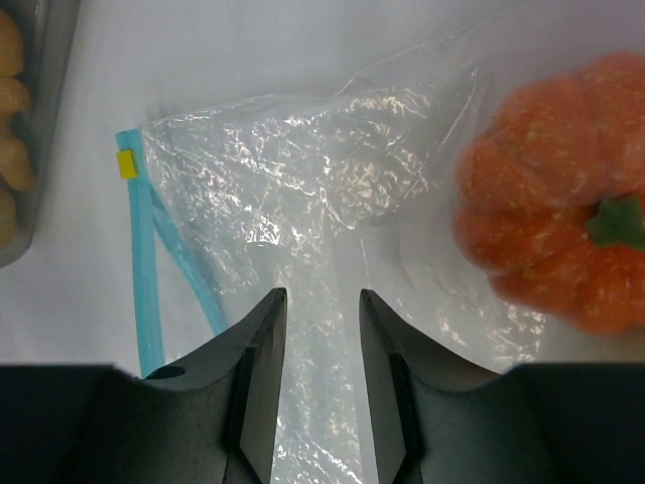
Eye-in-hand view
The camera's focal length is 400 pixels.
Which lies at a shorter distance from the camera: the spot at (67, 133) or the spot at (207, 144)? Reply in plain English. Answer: It's the spot at (207, 144).
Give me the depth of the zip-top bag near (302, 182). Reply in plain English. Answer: 19.4 centimetres or so.
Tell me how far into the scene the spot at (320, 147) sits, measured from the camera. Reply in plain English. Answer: Approximately 18.5 centimetres.
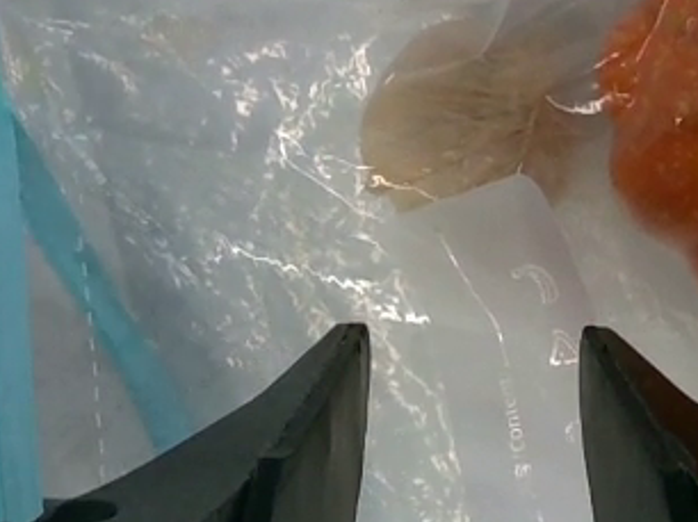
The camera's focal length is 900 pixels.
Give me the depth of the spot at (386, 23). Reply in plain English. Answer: 21.2 centimetres or so.
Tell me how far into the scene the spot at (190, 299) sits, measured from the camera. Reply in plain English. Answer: Approximately 26.3 centimetres.
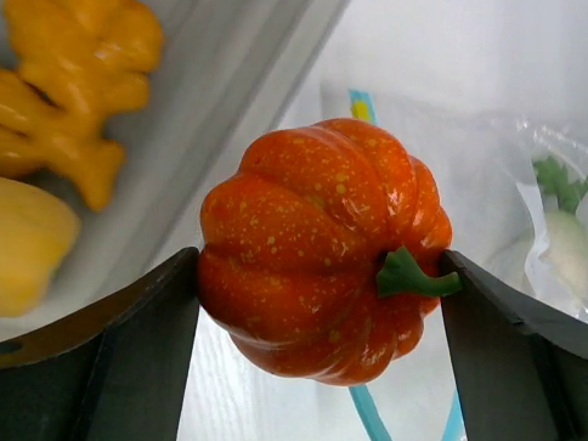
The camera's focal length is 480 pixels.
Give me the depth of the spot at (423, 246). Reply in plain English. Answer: 14.0 centimetres or so.
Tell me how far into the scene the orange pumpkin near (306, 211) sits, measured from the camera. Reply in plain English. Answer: Approximately 12.4 centimetres.
